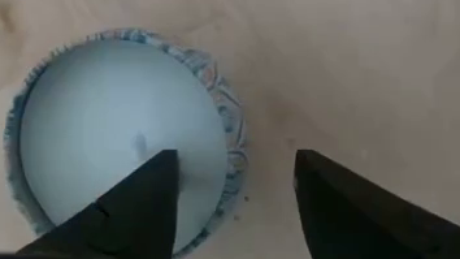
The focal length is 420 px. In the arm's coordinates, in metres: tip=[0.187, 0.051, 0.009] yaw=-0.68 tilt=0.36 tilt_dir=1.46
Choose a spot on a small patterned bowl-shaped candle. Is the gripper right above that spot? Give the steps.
Small patterned bowl-shaped candle: at (121, 137)
Going straight down, the gripper lands at: (234, 165)
Gap right in the image ≈ -0.026 m
Gap up in the image ≈ 0.008 m
Image right, in the arm's axes = (cos(yaw), sin(yaw)) = (cos(-0.68), sin(-0.68)) = (0.778, -0.629)
Image up, in the arm's axes = (-sin(yaw), cos(yaw)) = (0.629, 0.778)
Move = gap right × image right + gap up × image up = -0.026 × (0.778, -0.629) + 0.008 × (0.629, 0.778) = (-0.015, 0.023) m
Goal = tip + move = (0.187, 0.051) + (-0.015, 0.023) = (0.172, 0.074) m
Length of the move = √((-0.015)² + 0.023²) = 0.027 m
Lined up (within 0.02 m)? 0.027 ≥ 0.02, so no
